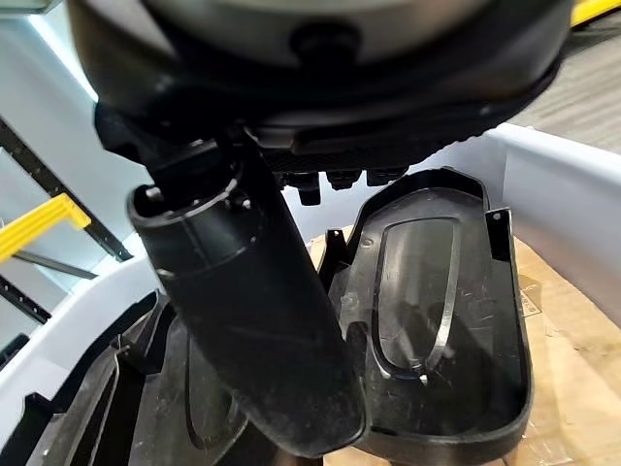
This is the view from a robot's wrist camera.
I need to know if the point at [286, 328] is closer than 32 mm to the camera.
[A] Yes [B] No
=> [B]
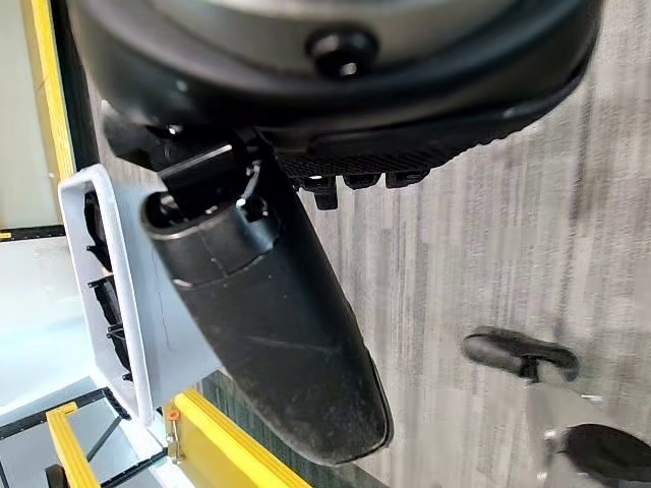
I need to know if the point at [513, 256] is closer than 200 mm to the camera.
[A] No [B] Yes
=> [A]
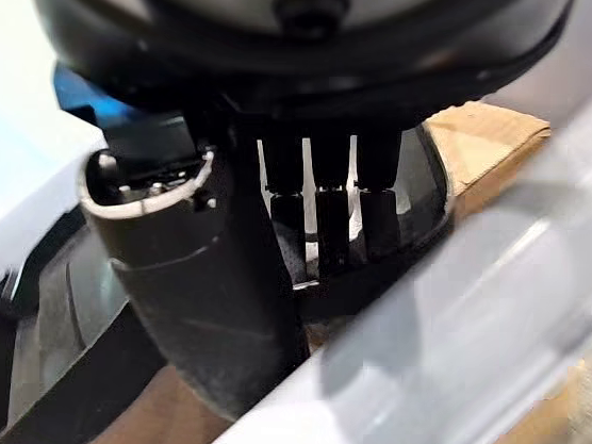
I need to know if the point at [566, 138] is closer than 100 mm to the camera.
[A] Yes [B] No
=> [A]
